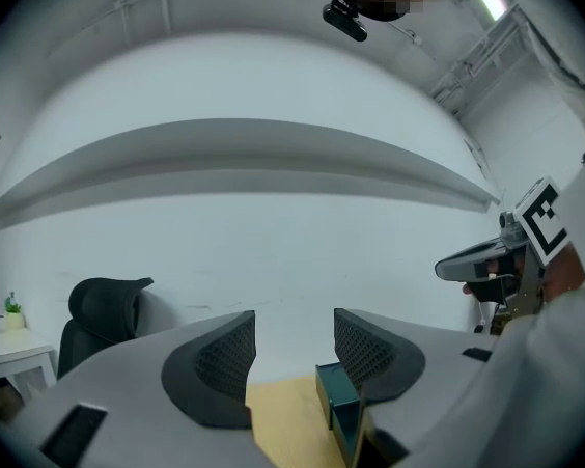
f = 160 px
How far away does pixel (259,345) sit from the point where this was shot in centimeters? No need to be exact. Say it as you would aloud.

thirty-eight centimetres

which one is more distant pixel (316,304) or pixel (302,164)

pixel (302,164)

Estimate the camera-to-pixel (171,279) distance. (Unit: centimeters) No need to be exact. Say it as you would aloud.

thirty-eight centimetres

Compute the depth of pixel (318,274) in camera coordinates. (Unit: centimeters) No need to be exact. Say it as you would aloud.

forty-eight centimetres

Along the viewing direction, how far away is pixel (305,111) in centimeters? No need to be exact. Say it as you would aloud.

forty-three centimetres

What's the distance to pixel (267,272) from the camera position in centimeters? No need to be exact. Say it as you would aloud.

forty-four centimetres

